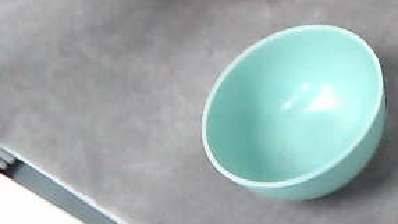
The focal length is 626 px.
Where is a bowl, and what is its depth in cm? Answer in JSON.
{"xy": [297, 109], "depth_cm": 43.8}
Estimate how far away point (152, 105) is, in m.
0.517
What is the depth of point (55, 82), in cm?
58.8
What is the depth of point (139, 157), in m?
0.489
